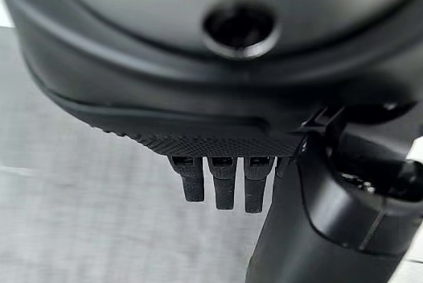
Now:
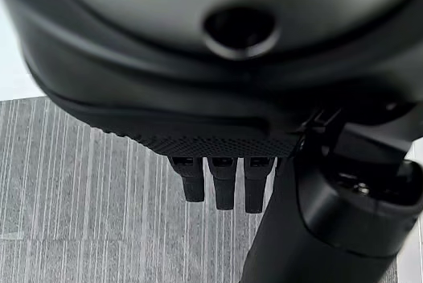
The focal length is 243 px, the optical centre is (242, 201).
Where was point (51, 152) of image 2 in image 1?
hidden
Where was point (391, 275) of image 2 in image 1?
hidden
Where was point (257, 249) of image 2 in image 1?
on the gripper
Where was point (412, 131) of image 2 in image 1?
on the gripper
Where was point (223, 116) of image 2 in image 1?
on the gripper
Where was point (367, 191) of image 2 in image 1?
on the gripper
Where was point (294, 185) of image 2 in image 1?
on the gripper
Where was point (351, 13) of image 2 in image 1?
on the gripper
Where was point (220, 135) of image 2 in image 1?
on the gripper
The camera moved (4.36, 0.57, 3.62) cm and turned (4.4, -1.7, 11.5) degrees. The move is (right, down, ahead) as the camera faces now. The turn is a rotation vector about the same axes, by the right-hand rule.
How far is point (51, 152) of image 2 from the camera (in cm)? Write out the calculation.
In image 1: hidden, so can't triangulate
Estimated depth ~ 64.1 cm
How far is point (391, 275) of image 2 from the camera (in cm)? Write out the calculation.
In image 1: hidden, so can't triangulate
Estimated depth ~ 53.1 cm
